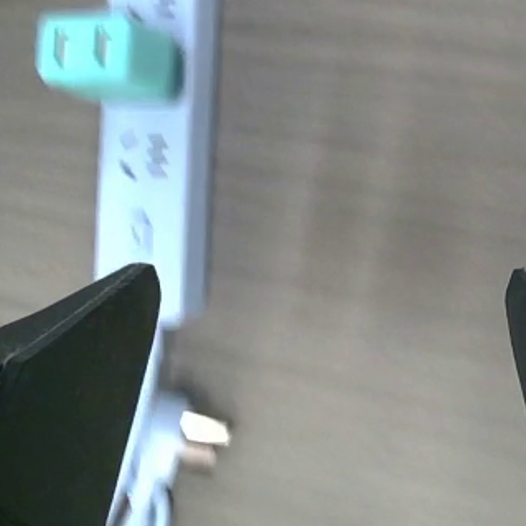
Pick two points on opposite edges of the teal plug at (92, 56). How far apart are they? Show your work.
Actual size: about 5.4 cm
Opposite edges: (37, 56), (178, 56)
Apparent size = 178 - 37 = 141 px
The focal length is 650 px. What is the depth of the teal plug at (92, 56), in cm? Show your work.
Depth = focal length * actual size / apparent size = 650 * 5.4 / 141 = 24.9 cm
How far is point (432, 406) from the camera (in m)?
0.28
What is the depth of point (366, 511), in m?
0.28
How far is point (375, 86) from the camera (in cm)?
28.6
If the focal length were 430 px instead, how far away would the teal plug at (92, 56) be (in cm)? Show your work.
Depth = focal length * actual size / apparent size = 430 * 5.4 / 141 = 16.5 cm
